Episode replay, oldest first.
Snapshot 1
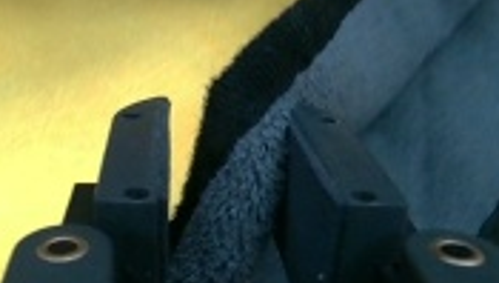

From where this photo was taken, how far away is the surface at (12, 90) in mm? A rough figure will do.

177 millimeters.

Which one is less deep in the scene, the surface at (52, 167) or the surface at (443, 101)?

The surface at (52, 167).

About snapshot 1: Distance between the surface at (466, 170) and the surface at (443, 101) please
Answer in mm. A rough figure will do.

27 millimeters.

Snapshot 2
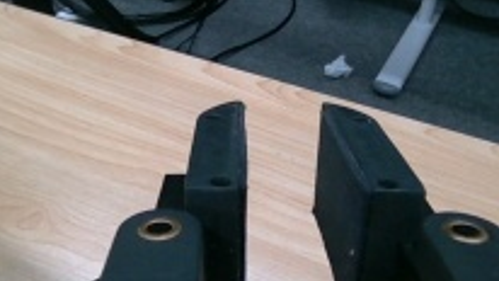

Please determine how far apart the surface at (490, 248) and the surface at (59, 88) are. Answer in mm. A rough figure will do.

369 millimeters.

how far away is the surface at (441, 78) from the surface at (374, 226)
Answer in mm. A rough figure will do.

1422 millimeters.

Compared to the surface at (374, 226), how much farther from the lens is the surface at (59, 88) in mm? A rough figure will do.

314 millimeters.

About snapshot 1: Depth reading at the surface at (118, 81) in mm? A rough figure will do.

186 millimeters.

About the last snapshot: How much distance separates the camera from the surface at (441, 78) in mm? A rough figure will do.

1396 millimeters.

